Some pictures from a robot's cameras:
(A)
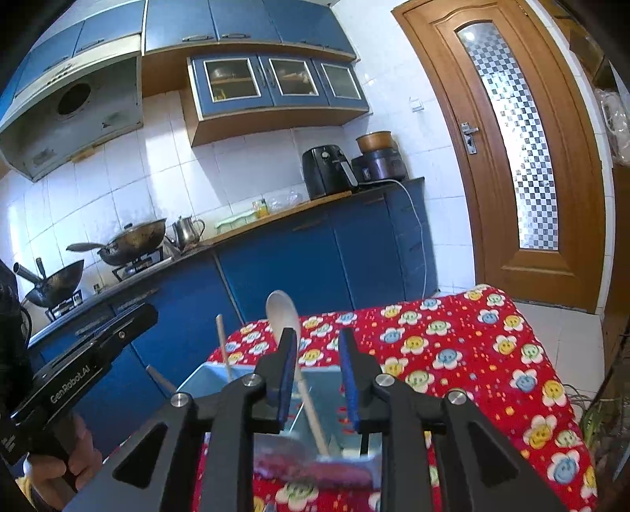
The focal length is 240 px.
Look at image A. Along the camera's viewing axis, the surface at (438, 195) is 127 cm out.
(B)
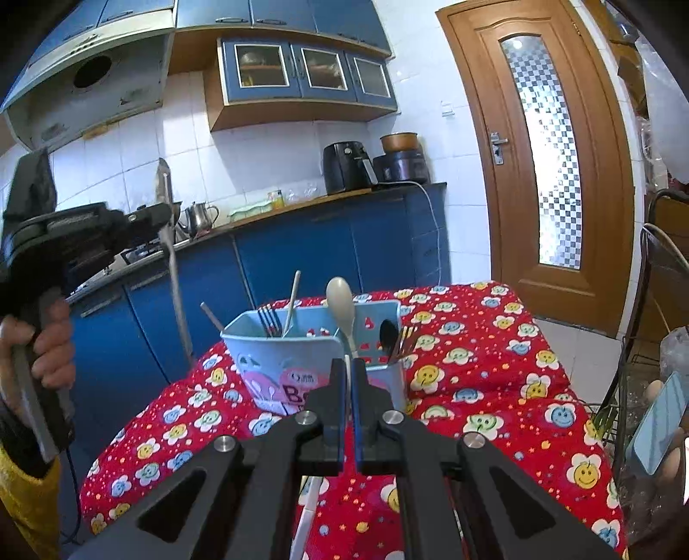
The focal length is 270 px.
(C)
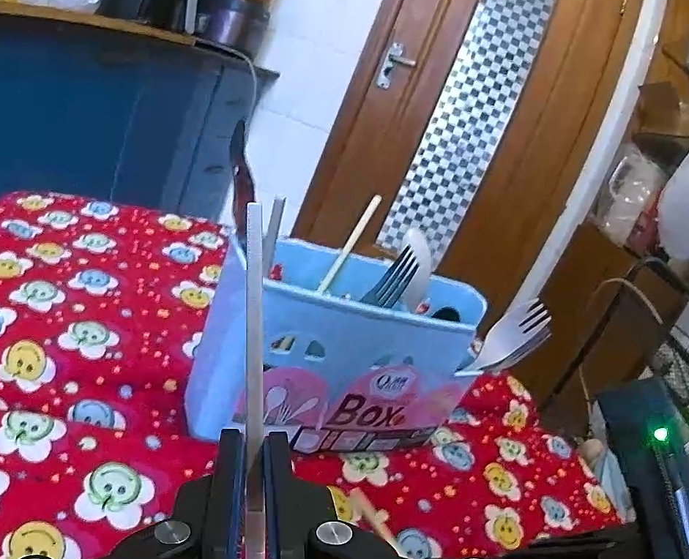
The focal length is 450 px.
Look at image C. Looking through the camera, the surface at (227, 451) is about 10 cm away.
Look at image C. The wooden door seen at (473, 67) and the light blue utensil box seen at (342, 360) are 150 cm apart.
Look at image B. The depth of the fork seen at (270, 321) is 31 cm.
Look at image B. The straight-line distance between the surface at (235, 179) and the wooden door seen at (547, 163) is 158 cm.
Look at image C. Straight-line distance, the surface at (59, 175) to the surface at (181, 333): 63 cm.
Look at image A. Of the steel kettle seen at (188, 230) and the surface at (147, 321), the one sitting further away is the steel kettle seen at (188, 230).
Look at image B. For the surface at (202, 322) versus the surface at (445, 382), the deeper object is the surface at (202, 322).
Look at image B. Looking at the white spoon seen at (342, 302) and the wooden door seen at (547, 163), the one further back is the wooden door.
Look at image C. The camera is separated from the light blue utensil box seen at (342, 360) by 24 cm.
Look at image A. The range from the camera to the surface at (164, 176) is 98 cm.
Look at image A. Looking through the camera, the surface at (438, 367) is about 26 cm away.
